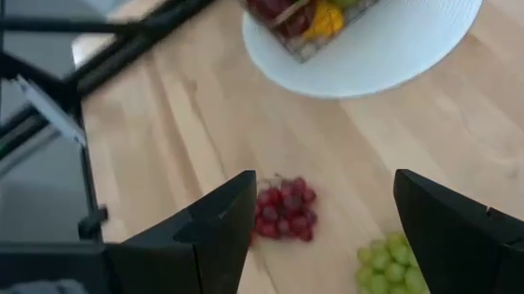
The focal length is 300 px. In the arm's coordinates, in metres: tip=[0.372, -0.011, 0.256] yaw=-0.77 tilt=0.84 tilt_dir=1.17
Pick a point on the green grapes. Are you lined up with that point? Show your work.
Green grapes: at (386, 260)
Spot straight below the gripper: (389, 233)
Error right in the picture ≈ -0.005 m
Error up in the picture ≈ -0.026 m
Picture right, in the arm's axes = (cos(yaw), sin(yaw)) = (cos(-0.77), sin(-0.77)) = (0.718, -0.696)
Picture up, in the arm's axes = (-sin(yaw), cos(yaw)) = (0.696, 0.718)
Move = error right × picture right + error up × picture up = -0.005 × (0.718, -0.696) + (-0.026) × (0.696, 0.718) = (-0.022, -0.015) m
New position = tip + move = (0.372, -0.011) + (-0.022, -0.015) = (0.350, -0.026) m
Distance to move = √((-0.022)² + (-0.015)²) = 0.027 m
Lined up (within 0.02 m)? 0.027 ≥ 0.02, so no
